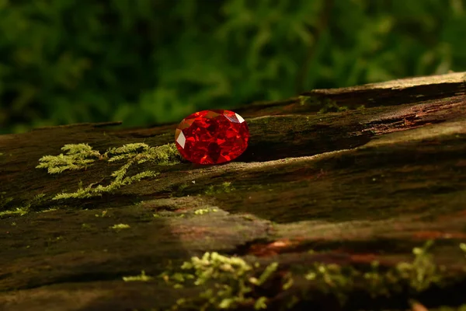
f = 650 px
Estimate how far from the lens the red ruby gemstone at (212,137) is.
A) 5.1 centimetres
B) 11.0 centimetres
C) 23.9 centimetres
B
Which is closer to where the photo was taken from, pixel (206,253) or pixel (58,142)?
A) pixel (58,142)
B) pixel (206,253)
B
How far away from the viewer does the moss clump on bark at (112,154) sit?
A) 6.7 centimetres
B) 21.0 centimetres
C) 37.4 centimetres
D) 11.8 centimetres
D
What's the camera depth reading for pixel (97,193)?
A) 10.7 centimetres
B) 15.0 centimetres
A
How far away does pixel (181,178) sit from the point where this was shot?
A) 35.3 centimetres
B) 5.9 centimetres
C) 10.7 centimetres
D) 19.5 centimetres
C
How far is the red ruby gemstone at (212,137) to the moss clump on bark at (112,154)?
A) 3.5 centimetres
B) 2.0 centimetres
B
